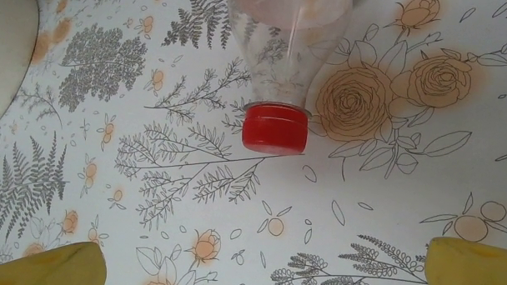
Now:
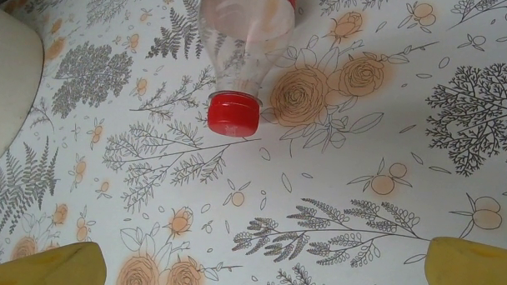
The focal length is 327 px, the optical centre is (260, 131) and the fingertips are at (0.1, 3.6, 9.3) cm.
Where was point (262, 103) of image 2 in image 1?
[311, 115]
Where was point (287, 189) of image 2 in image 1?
[339, 221]
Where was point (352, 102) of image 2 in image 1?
[426, 114]
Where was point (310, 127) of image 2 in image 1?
[369, 144]
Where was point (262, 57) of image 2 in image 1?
[304, 51]
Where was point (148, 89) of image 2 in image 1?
[165, 83]
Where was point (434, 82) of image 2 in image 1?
out of view
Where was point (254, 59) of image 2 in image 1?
[295, 53]
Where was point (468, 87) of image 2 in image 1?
out of view
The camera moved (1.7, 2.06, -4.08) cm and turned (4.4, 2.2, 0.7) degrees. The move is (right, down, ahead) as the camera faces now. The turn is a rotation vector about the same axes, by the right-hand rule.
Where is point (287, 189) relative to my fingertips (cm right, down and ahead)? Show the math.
Match in image 1: (339, 221)
Lens distortion: small
With the camera's turn undone = (339, 221) rotated by (-4.4, -2.2, -0.7) degrees = (329, 247)
Disparity in y = 247 - 189 = 58 px
Pixels from centre = 247 - 131 = 116 px
Depth = (focal length × move down - pixels from centre × move ahead) / disparity = (327 × 2.06 - 116 × (-4.08)) / 58 = (673.62 - (-473.28)) / 58 = 1146.9 / 58 = 19.8 cm
Right of the camera = (x - centre x) × depth / focal length = (287 - 260) × 19.8 / 327 = 1.6 cm
Down from the camera = (y - centre y) × depth / focal length = (189 - 131) × 19.8 / 327 = 3.5 cm
From the fingertips = (right, down, depth) - fingertips = (1.6, 3.5, 19.8) - (0.1, 3.6, 9.3) = (1.5, -0.1, 10.5) cm
Between the fingers? no
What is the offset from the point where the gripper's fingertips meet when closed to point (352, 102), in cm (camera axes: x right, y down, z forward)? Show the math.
Match in image 1: (426, 114)
Lens distortion: small
With the camera's turn undone = (426, 114) rotated by (-4.4, -2.2, -0.7) degrees = (410, 137)
Disparity in x = 410 - 352 = 58 px
Pixels from centre = 410 - 260 = 150 px
Depth = (focal length × move right - pixels from centre × move ahead) / disparity = (327 × 1.7 - 150 × (-4.08)) / 58 = (555.9 - (-612)) / 58 = 1167.9 / 58 = 20.1 cm
Right of the camera = (x - centre x) × depth / focal length = (352 - 260) × 20.1 / 327 = 5.7 cm
Down from the camera = (y - centre y) × depth / focal length = (102 - 131) × 20.1 / 327 = -1.8 cm
From the fingertips = (right, down, depth) - fingertips = (5.7, -1.8, 20.1) - (0.1, 3.6, 9.3) = (5.6, -5.4, 10.8) cm
Between the fingers? no
